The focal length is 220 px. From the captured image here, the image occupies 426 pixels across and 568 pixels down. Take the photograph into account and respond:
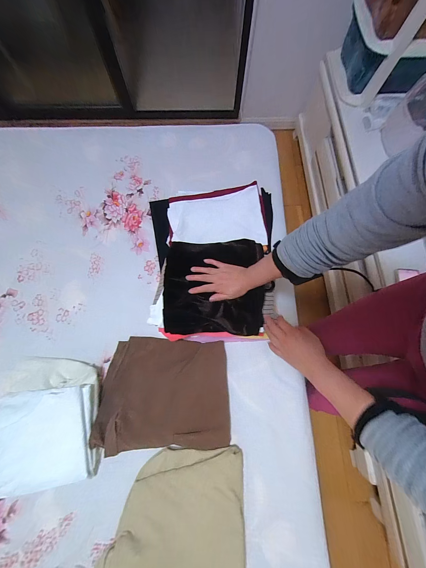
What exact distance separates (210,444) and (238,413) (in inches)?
4.22

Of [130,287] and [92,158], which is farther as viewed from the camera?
[92,158]

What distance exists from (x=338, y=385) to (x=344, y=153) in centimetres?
131.3

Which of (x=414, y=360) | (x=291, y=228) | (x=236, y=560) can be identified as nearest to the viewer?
(x=414, y=360)

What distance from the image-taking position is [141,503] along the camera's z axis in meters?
0.570

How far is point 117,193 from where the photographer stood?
822 mm

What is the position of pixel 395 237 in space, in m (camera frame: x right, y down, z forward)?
(0.231, -0.058, 0.281)

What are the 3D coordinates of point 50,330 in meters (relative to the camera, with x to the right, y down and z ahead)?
(-0.515, 0.148, 0.704)

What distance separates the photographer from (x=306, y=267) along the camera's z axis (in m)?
0.420

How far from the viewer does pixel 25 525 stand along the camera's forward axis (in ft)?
1.862

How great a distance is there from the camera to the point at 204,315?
0.535 metres

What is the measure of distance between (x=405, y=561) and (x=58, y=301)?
1485 millimetres

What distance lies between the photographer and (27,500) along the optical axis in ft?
1.895

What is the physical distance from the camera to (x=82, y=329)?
2.321 ft

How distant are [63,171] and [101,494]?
1.026 meters

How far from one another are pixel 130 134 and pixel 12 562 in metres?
1.326

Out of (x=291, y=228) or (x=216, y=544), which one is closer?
(x=216, y=544)

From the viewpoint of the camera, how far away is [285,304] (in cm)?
71.1

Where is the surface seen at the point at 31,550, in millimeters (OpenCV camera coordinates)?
(-454, 665, 555)

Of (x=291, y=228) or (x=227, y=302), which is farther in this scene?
(x=291, y=228)

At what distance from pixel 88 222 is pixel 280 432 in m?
0.912

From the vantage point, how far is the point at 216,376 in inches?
25.80

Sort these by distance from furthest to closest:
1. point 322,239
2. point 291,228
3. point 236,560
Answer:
point 291,228, point 236,560, point 322,239
